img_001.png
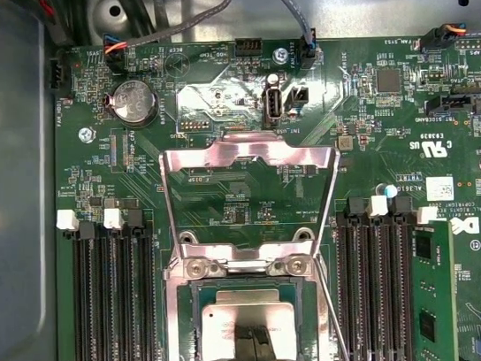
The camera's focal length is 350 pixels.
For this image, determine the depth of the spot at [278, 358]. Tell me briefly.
Approximately 15.1 cm.

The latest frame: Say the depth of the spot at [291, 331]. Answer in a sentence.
The depth is 15.5 cm.

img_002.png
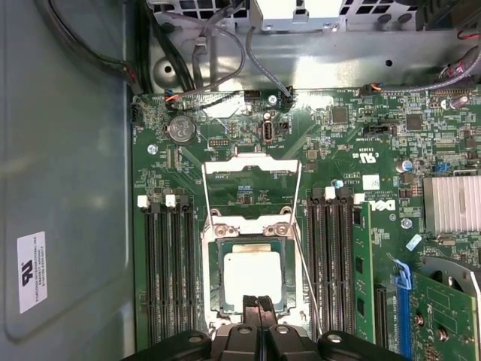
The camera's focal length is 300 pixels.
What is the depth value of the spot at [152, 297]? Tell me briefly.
Somewhere near 22.3 cm.

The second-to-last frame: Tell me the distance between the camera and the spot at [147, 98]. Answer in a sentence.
I'd say 16.3 cm.

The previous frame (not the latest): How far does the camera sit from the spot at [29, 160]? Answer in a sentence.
That's 15.1 cm.

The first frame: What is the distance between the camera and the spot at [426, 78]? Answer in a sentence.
I'd say 17.3 cm.

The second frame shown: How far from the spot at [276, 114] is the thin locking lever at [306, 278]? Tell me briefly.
Straight line: 12.8 cm.

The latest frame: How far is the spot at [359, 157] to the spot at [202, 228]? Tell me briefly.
Just about 13.3 cm.

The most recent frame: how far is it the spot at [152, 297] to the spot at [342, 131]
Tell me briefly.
Around 19.3 cm.

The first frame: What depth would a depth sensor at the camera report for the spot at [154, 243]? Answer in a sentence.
Its depth is about 16.4 cm.

